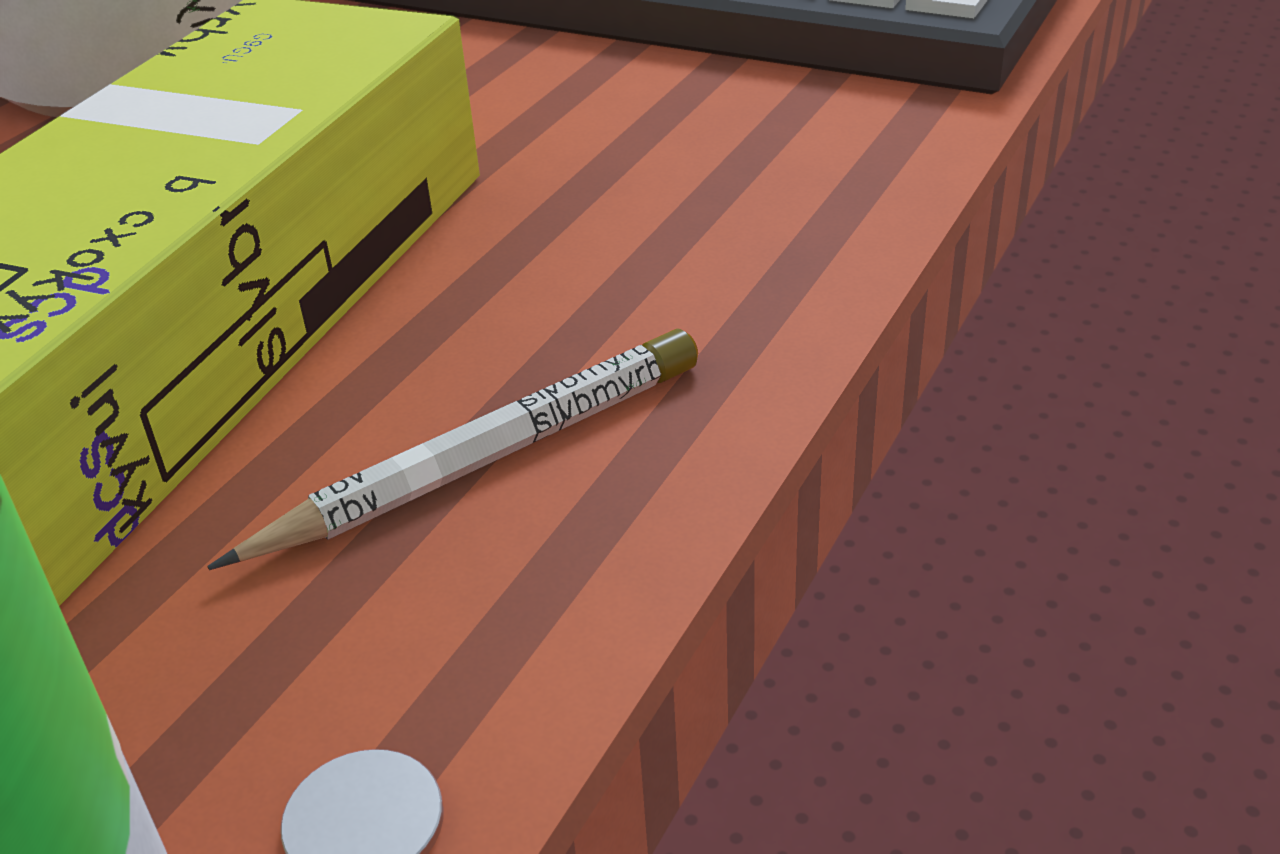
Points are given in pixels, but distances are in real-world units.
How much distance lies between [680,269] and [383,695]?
11.0 centimetres

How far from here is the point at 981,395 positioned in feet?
5.49

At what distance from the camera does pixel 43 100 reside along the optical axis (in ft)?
1.03

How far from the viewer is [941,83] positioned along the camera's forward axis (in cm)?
31.0

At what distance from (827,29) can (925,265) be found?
0.09 metres

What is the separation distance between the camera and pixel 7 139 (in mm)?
315

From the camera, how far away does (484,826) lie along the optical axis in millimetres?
160

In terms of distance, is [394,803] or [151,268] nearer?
[394,803]

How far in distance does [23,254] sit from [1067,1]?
26.3 cm

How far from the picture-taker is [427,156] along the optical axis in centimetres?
26.5

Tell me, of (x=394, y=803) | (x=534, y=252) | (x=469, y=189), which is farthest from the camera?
(x=469, y=189)

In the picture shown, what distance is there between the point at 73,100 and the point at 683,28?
0.471ft

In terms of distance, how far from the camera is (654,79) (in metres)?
0.32

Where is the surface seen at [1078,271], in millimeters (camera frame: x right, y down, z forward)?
(608, -216, 1885)

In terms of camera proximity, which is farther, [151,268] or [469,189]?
[469,189]

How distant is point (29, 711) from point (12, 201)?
14.1cm

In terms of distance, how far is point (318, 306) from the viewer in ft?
0.78

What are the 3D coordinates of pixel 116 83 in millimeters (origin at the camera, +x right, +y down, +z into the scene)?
(-95, -63, 248)

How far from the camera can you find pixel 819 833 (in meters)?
1.19

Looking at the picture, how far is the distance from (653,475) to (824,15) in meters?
0.15

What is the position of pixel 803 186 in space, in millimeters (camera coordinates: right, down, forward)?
(33, -49, 278)

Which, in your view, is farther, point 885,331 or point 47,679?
point 885,331

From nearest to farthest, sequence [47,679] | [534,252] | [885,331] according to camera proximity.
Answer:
[47,679] → [885,331] → [534,252]
